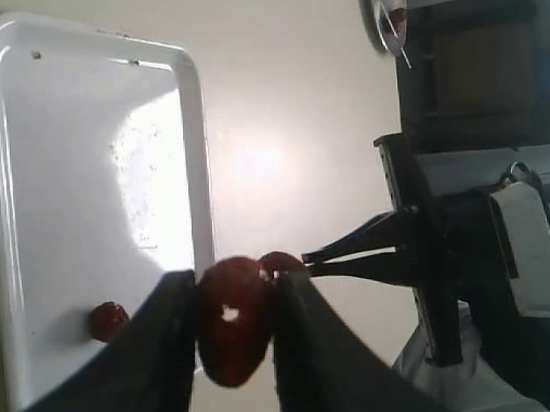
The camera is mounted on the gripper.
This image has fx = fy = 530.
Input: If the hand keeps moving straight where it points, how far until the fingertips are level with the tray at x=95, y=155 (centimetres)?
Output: approximately 22.8 centimetres
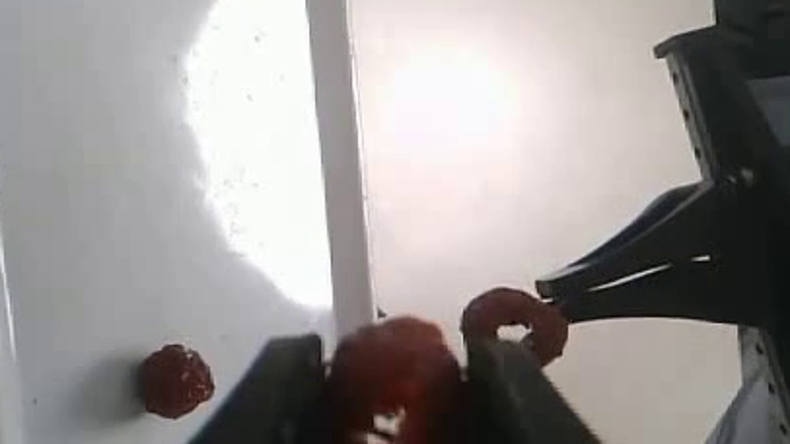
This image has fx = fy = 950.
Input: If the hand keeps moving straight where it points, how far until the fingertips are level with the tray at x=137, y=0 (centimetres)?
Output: approximately 23.2 centimetres
